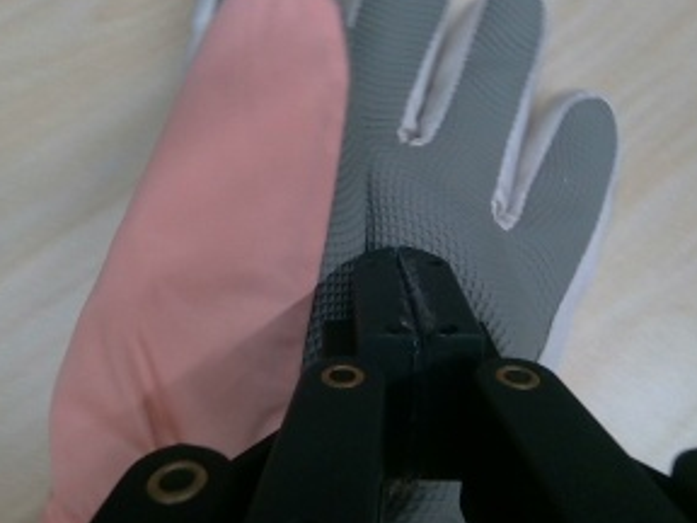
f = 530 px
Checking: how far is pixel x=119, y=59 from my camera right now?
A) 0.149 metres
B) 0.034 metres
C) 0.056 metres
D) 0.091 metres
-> A)
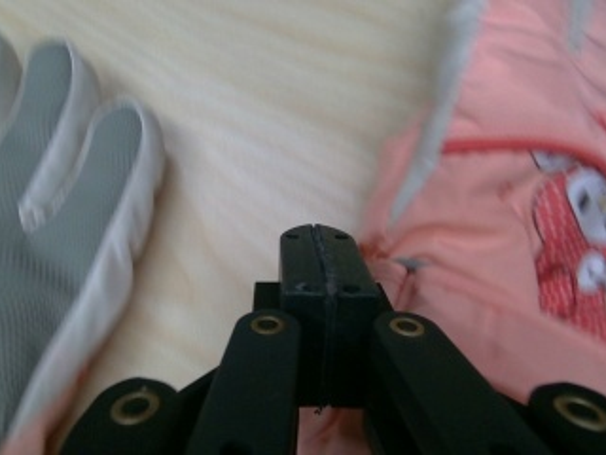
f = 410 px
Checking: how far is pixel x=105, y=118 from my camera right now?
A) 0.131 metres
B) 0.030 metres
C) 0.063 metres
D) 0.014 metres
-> A)
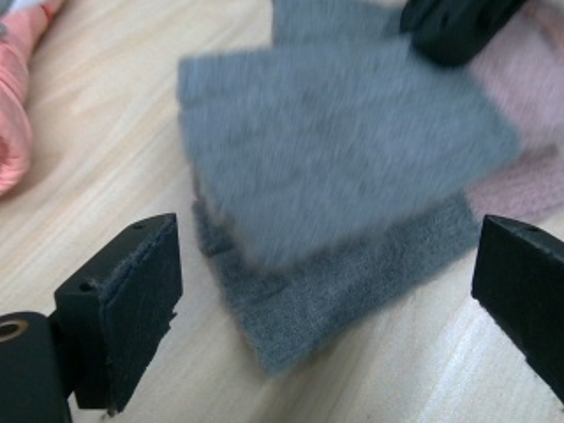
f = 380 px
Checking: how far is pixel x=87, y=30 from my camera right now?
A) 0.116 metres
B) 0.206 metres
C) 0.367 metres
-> B)
